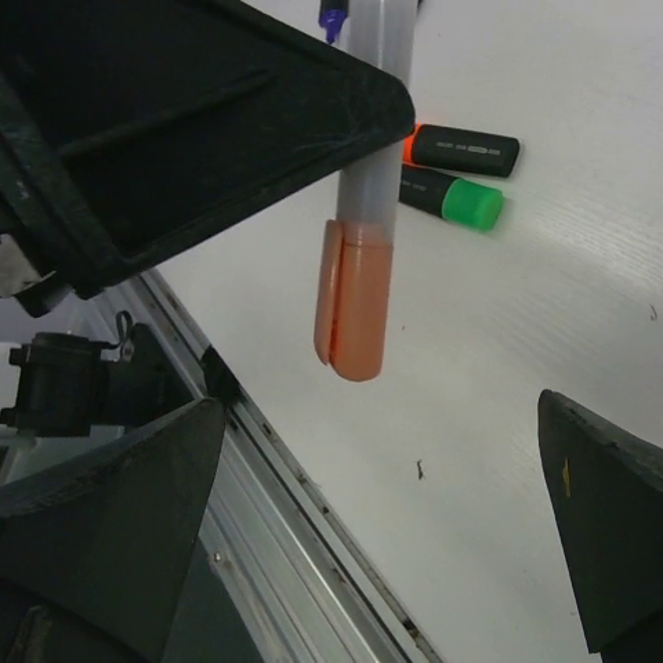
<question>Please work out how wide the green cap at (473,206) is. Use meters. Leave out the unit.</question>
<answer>0.024</answer>
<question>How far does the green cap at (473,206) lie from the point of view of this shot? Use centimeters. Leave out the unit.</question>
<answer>32.1</answer>
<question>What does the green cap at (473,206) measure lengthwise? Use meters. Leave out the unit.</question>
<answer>0.035</answer>
